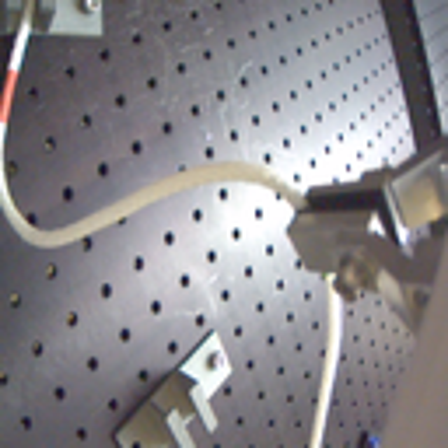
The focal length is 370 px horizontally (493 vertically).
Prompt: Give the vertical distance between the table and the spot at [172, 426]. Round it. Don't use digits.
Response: Three centimetres

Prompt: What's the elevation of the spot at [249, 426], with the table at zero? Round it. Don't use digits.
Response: Zero centimetres

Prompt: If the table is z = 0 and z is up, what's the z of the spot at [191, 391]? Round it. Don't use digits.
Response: Three centimetres

